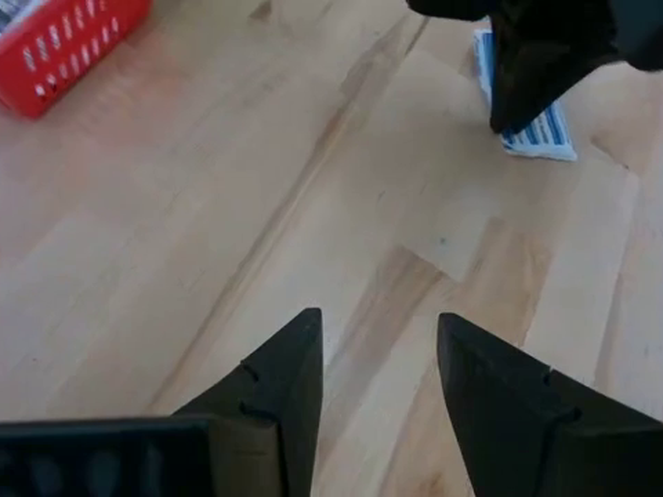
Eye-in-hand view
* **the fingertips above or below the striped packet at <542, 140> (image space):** below
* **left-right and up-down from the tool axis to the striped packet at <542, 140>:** 0.112 m to the right and 0.027 m up
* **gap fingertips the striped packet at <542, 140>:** 0.220 m
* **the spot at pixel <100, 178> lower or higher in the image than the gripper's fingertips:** higher
